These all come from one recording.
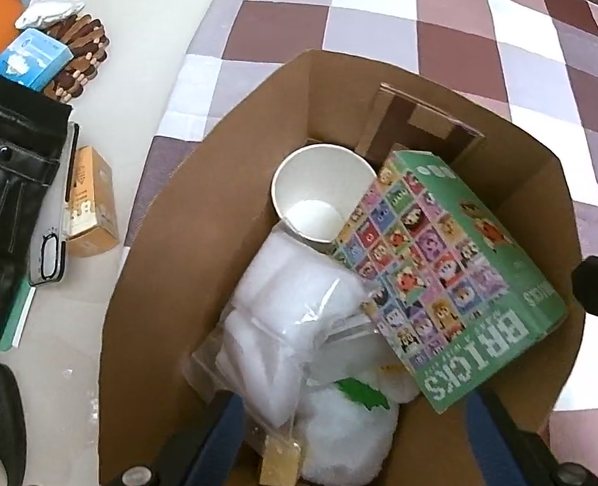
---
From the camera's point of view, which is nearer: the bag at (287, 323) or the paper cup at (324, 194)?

The bag

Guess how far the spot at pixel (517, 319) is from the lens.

Around 0.149m

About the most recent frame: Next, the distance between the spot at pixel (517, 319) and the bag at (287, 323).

Around 0.110m

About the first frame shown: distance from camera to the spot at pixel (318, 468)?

Around 0.222m

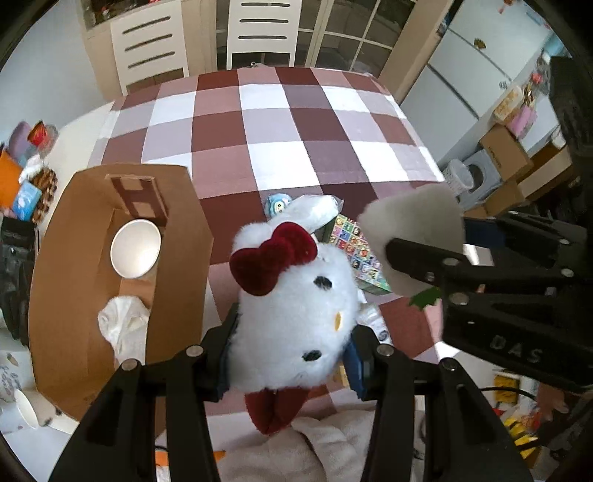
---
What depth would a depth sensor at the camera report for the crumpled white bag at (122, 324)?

Around 0.222m

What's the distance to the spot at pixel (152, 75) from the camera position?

Around 0.731m

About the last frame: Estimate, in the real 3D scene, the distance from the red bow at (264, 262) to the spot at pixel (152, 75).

Around 1.281m

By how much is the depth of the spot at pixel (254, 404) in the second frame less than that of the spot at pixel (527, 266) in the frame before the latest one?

0.080m

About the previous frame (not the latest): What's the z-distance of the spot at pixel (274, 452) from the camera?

Around 0.207m

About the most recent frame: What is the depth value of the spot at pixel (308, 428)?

Around 0.226m

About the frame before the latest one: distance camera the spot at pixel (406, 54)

Around 0.402m

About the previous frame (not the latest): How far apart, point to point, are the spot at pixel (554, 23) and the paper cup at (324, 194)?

Around 0.480m

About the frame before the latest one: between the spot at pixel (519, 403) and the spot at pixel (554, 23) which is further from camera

The spot at pixel (554, 23)

